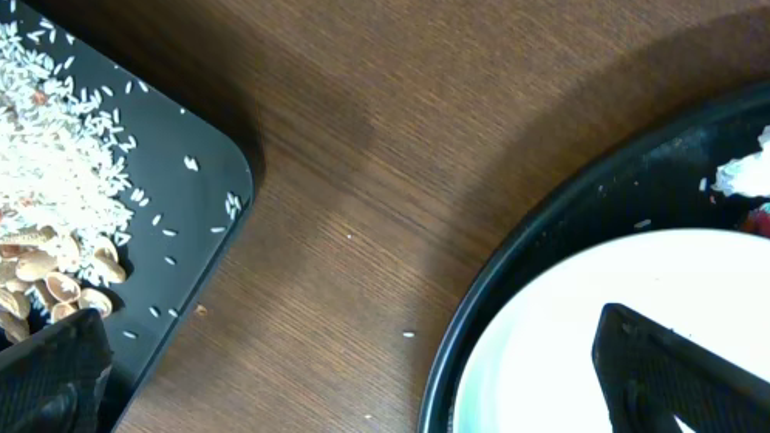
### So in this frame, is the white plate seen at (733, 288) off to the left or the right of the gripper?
right

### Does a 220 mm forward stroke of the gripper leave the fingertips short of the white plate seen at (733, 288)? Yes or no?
no

